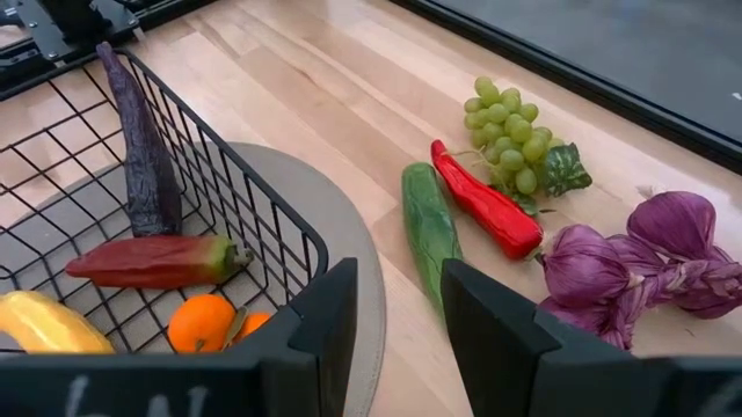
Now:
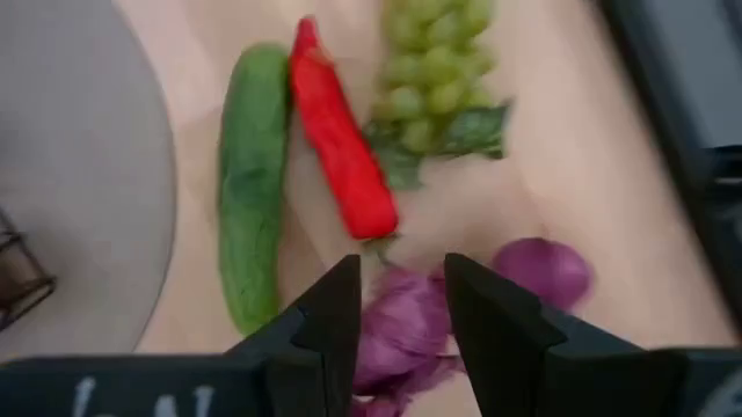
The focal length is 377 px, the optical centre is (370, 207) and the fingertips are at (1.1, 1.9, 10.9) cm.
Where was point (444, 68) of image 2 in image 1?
[525, 130]
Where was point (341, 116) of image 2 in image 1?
[475, 182]
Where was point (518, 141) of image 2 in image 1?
[595, 176]
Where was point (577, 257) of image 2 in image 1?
[693, 193]
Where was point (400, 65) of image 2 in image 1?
[497, 145]
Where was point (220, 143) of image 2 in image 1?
[403, 223]
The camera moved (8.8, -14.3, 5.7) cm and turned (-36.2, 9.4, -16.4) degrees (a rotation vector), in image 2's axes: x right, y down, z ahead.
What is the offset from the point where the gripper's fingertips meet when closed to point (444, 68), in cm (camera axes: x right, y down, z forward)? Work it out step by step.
In image 1: (525, 130)
Lens distortion: small
Corrected for the turn = (525, 130) rotated by (36.2, -9.4, 16.4) degrees = (558, -118)
Disparity in y = -118 − 68 = -186 px
Pixels from centre = -118 − 207 = -325 px
Depth = (focal length × move down − pixels from centre × move ahead) ÷ disparity = (377 × (-14.3) − (-325) × 5.7) ÷ (-186) = (-5391.1 − (-1852.5)) ÷ (-186) = -3538.6 ÷ (-186) = 19.0 cm
Right of the camera = (x − centre x) × depth ÷ focal length = (444 − 370) × 19.0 ÷ 377 = 3.7 cm
Down from the camera = (y − centre y) × depth ÷ focal length = (68 − 207) × 19.0 ÷ 377 = -7.0 cm
From the fingertips = (right, down, depth) − fingertips = (3.7, -7.0, 19.0) − (1.1, 1.9, 10.9) = (2.6, -8.9, 8.1) cm
Is that point where the fingertips would close? no
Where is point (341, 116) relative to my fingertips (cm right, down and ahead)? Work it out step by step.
In image 1: (475, 182)
Lens distortion: small
Corrected for the turn = (475, 182) rotated by (36.2, -9.4, 16.4) degrees = (471, -64)
Disparity in y = -64 − 116 = -180 px
Pixels from centre = -64 − 207 = -271 px
Depth = (focal length × move down − pixels from centre × move ahead) ÷ disparity = (377 × (-14.3) − (-271) × 5.7) ÷ (-180) = (-5391.1 − (-1544.7)) ÷ (-180) = -3846.4 ÷ (-180) = 21.4 cm
Right of the camera = (x − centre x) × depth ÷ focal length = (341 − 370) × 21.4 ÷ 377 = -1.6 cm
Down from the camera = (y − centre y) × depth ÷ focal length = (116 − 207) × 21.4 ÷ 377 = -5.2 cm
From the fingertips = (right, down, depth) − fingertips = (-1.6, -5.2, 21.4) − (1.1, 1.9, 10.9) = (-2.7, -7.1, 10.5) cm
Is that point where the fingertips would close? no
